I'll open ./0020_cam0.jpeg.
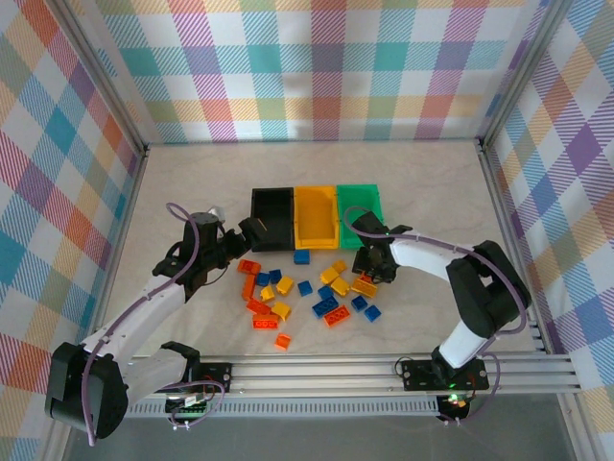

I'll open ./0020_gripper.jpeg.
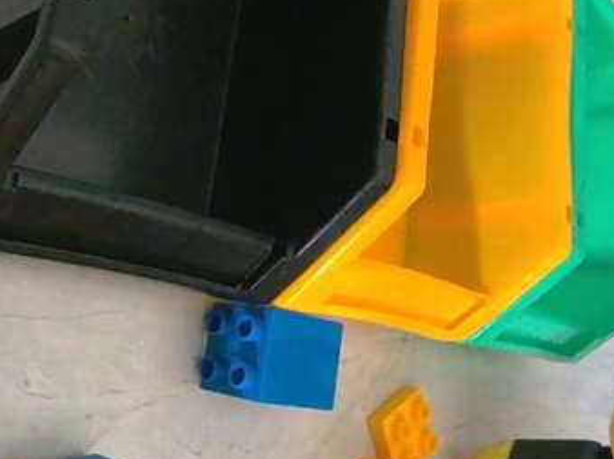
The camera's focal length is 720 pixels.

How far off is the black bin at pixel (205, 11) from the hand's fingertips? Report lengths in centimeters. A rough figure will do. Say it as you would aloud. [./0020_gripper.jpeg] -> Twenty centimetres.
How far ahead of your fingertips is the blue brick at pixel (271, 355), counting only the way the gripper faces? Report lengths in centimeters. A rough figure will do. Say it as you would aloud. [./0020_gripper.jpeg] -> Twelve centimetres.
